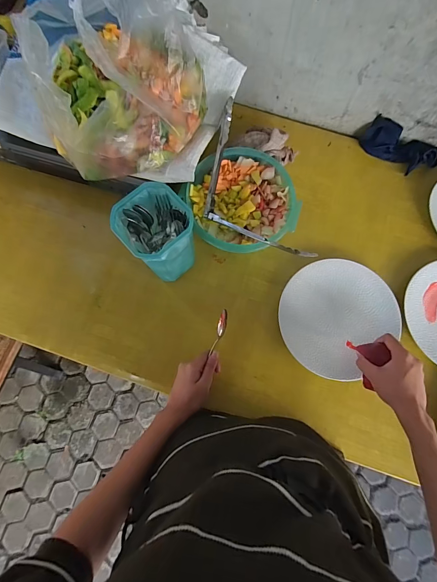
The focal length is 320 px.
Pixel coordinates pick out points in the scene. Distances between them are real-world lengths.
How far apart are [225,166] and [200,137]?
75mm

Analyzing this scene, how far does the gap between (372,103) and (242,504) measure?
2.173 feet

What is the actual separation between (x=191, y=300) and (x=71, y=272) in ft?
0.742

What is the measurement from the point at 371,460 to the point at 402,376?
175 mm

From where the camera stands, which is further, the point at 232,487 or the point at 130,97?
the point at 130,97

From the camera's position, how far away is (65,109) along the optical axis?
355mm

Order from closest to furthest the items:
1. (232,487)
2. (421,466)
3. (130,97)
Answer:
(232,487) < (421,466) < (130,97)

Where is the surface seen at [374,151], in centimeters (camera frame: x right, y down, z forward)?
(32.2, -28.8, 63.7)

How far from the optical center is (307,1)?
0.448m

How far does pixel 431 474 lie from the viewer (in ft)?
1.227

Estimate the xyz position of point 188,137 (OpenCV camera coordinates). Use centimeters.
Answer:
(-4.8, -25.0, 51.0)

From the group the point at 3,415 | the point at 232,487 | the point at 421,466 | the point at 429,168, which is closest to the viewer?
the point at 232,487

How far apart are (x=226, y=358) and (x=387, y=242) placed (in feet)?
1.231

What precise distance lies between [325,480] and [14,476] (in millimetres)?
1304

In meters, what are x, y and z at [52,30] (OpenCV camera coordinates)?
(-0.228, -0.360, 0.430)

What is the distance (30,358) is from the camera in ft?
4.138

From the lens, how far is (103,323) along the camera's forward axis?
1.866 ft

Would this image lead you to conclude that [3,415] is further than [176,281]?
Yes

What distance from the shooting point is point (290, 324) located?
1.782 ft

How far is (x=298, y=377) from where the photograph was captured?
21.29 inches

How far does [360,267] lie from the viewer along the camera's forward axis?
0.560 m

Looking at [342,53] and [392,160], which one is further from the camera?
[392,160]

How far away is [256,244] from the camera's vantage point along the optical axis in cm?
53.9
